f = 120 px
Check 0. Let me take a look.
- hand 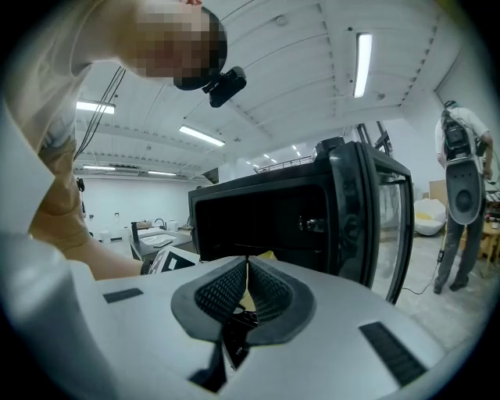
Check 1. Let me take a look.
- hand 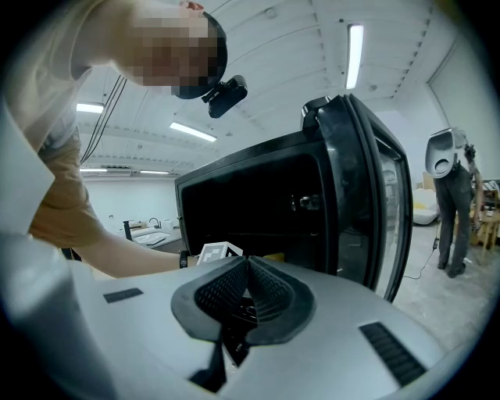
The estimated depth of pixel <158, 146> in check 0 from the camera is 2.80 m.
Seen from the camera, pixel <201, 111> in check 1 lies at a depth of 2.02 m.
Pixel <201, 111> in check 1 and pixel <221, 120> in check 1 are 0.56 m apart.
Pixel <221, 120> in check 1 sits 2.47 m from the camera.
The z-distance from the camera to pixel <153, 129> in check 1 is 2.12 m.
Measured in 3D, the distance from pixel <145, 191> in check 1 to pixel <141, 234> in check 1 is 4.50 m.
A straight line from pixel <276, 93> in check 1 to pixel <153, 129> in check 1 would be 2.87 m long.
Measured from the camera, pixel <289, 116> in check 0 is 2.36 m away.
